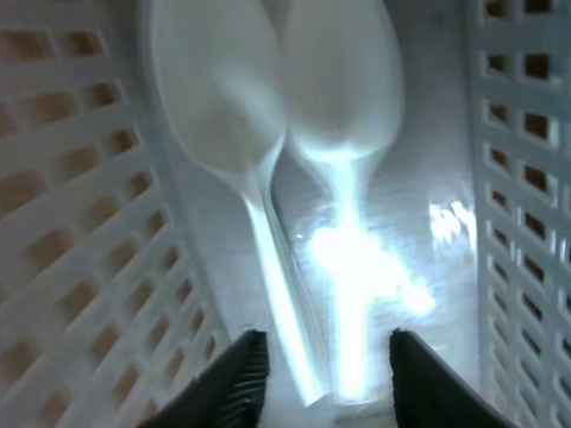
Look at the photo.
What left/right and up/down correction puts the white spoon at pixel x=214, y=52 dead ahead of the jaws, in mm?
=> 31 mm to the left, then 65 mm up
